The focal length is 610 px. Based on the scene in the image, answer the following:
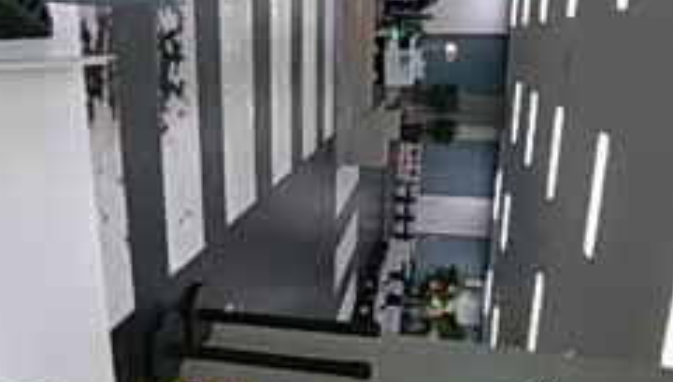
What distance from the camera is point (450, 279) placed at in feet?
36.088

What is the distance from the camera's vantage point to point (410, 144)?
1443.1 cm

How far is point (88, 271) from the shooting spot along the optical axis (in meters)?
0.603

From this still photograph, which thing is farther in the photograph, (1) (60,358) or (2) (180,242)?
(2) (180,242)

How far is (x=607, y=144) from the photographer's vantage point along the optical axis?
6.049 m

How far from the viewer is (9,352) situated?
48.8cm

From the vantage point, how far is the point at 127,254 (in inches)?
86.47

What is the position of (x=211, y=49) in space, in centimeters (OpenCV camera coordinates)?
(-60.8, -68.4, 292.7)

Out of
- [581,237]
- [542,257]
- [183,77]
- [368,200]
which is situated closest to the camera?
[183,77]

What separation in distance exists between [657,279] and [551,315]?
3.527 metres

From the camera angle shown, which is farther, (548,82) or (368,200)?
(368,200)

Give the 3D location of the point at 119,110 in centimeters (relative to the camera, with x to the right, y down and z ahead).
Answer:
(-76.6, -28.2, 209.1)

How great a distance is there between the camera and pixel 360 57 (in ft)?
23.516

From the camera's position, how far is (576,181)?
7.213 meters

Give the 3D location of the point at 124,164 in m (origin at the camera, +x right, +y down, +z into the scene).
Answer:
(-0.770, -0.097, 2.152)

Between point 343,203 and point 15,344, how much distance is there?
7.061m

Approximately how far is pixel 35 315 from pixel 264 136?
344.4 cm

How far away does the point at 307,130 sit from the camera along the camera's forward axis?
5208 mm

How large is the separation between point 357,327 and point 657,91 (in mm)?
3370

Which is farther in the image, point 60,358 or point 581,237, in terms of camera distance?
point 581,237

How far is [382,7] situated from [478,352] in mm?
7393

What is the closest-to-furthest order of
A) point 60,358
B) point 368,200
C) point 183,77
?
point 60,358
point 183,77
point 368,200

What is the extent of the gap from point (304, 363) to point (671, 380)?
1686mm
